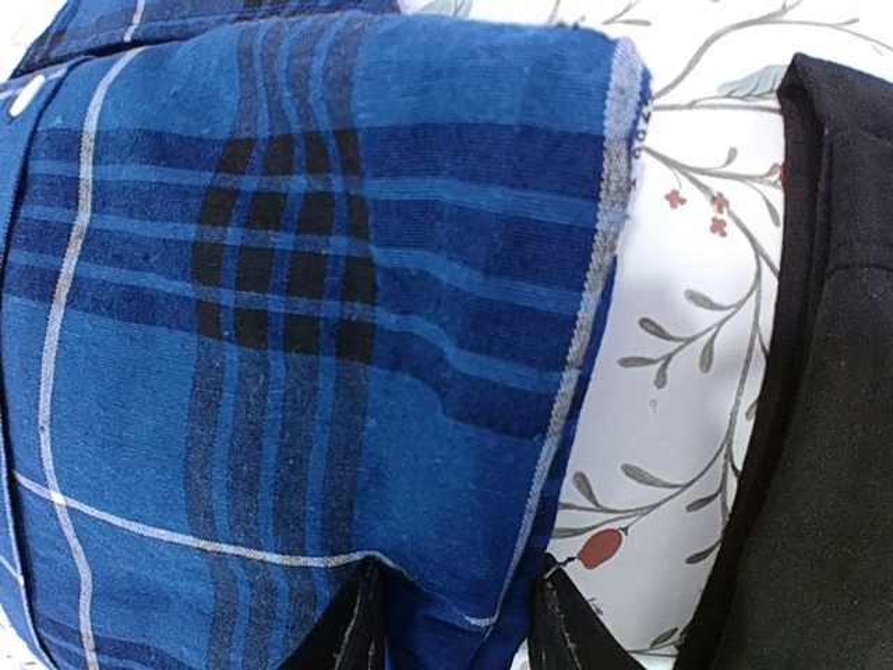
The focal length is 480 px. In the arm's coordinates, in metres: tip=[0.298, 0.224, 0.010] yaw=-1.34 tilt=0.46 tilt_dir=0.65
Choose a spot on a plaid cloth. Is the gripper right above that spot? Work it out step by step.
Plaid cloth: pixel (309, 258)
Going straight down, the gripper lands at: (455, 576)
Offset right in the picture ≈ -0.023 m
Offset up in the picture ≈ 0.067 m
Picture right, in the arm's axes = (cos(yaw), sin(yaw)) = (cos(-1.34), sin(-1.34)) = (0.229, -0.973)
Picture up, in the arm's axes = (-sin(yaw), cos(yaw)) = (0.973, 0.229)
Move = offset right × picture right + offset up × picture up = -0.023 × (0.229, -0.973) + 0.067 × (0.973, 0.229) = (0.060, 0.038) m
New position = tip + move = (0.298, 0.224) + (0.060, 0.038) = (0.358, 0.262) m
Length of the move = √(0.060² + 0.038²) = 0.071 m
Lined up (within 0.02 m)? 0.071 ≥ 0.02, so no
